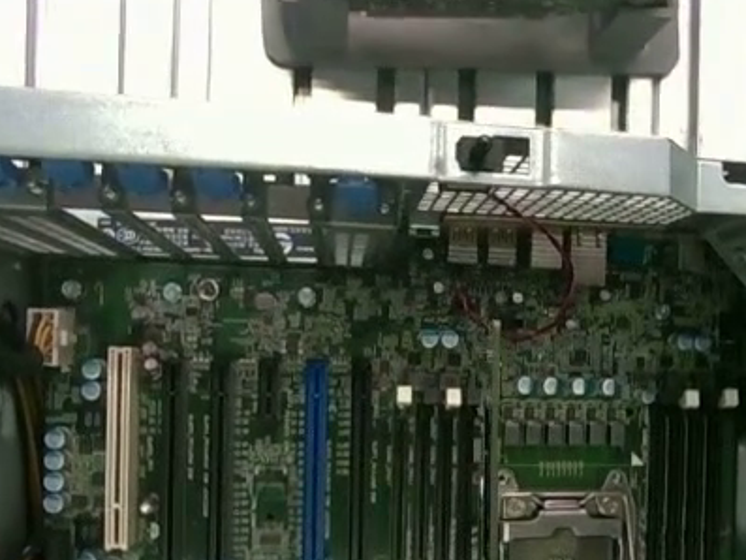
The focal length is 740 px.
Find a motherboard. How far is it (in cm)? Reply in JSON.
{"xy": [282, 448], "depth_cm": 33.3}
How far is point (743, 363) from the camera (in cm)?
36.5
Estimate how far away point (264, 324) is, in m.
0.33
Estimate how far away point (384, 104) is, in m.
0.36
